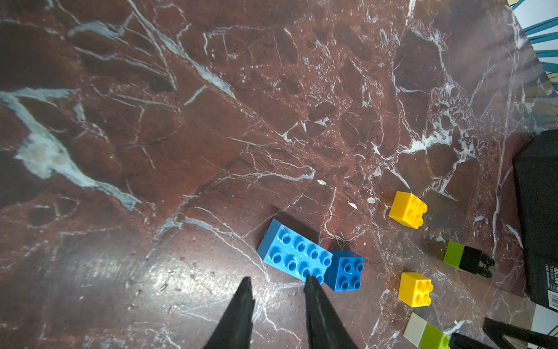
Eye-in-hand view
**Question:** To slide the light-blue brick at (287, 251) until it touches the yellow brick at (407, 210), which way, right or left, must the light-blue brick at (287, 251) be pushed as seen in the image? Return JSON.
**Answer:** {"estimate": "right"}

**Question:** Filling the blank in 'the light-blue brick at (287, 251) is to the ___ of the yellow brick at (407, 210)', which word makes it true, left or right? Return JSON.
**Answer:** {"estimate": "left"}

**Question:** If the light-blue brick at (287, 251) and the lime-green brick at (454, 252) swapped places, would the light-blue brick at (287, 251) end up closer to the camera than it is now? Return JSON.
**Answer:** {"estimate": "no"}

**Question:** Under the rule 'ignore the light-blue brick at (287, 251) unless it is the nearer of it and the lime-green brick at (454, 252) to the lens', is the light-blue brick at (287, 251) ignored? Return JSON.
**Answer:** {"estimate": "no"}

